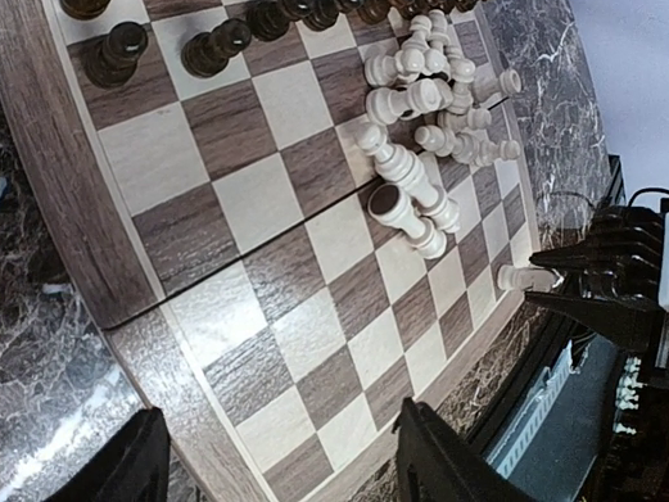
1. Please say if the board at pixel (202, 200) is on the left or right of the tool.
Pretty sure it's left.
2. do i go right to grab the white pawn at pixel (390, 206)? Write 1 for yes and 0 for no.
1
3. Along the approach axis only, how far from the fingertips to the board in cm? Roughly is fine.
That'd be 7 cm.
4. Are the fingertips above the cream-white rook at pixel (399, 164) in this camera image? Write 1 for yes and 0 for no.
0.
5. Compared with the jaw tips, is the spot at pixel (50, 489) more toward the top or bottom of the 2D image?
The spot at pixel (50, 489) is closer to the bottom edge than the jaw tips.
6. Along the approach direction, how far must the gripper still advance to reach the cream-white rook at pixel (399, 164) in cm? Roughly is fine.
11 cm or so.
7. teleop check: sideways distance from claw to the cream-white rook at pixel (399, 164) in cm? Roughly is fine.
Roughly 5 cm to the right.
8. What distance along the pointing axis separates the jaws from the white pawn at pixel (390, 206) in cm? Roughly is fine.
Still 10 cm.
